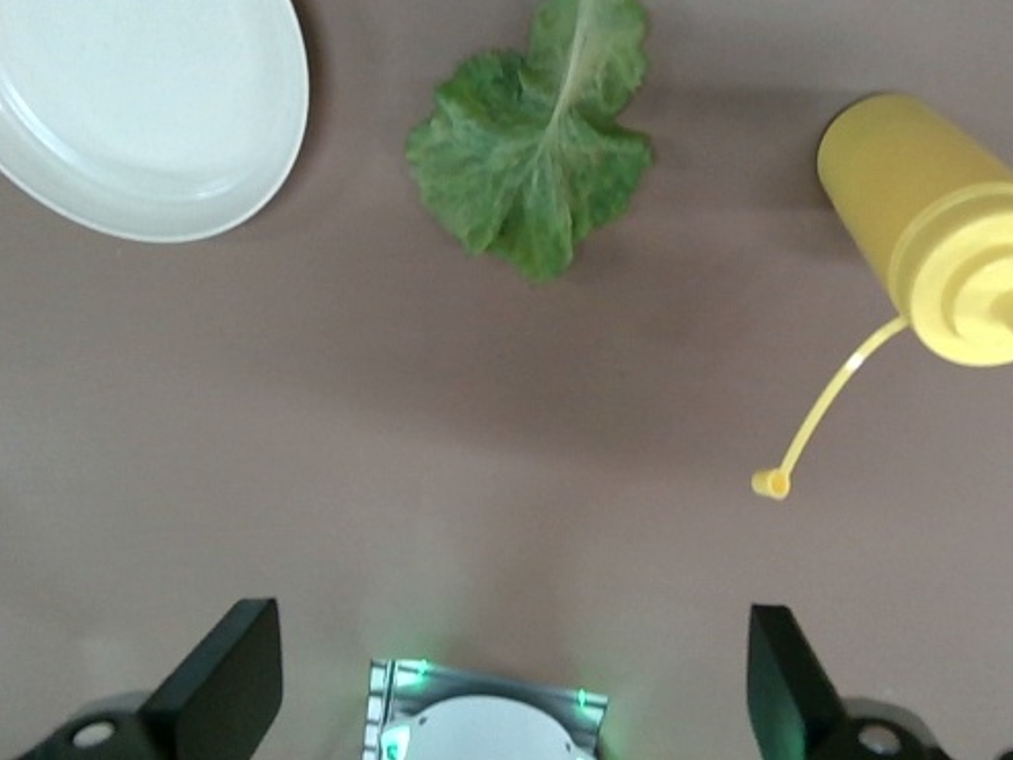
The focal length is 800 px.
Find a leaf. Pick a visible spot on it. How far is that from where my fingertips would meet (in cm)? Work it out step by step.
Where the fingertips would meet: pixel (522, 625), depth ≈ 16.4 cm
Leaf: pixel (521, 157), depth ≈ 41.4 cm
Forward = object depth - fingertip depth = 41.4 - 16.4 = 25.0 cm
Right of the fingertips ≈ -1.7 cm
Down from the fingertips ≈ -15.2 cm
Straight-line distance = √(forward² + right² + down²) = √(25.0² + (-1.7)² + (-15.2)²) = 29.3 cm
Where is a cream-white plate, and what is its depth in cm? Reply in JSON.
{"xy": [106, 27], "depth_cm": 40.6}
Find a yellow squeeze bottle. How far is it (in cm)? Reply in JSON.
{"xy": [985, 270], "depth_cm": 26.8}
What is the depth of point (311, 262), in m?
0.47
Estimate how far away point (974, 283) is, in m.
0.27
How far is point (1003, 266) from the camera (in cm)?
26.7
